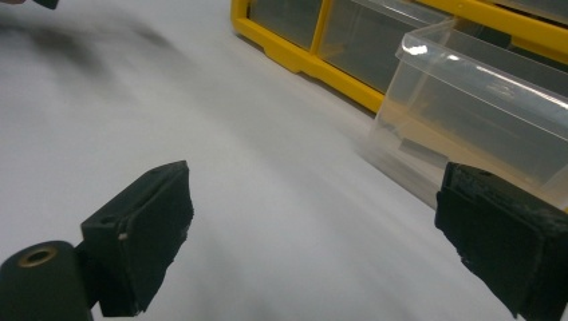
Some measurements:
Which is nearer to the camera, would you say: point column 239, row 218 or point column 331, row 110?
The closer one is point column 239, row 218.
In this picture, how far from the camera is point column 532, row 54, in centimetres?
It's about 19.5 cm away.
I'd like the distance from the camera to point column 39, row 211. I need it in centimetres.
Roughly 15.6 cm from the viewpoint.
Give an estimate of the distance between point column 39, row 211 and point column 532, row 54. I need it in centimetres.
Around 31.9 cm, point to point.
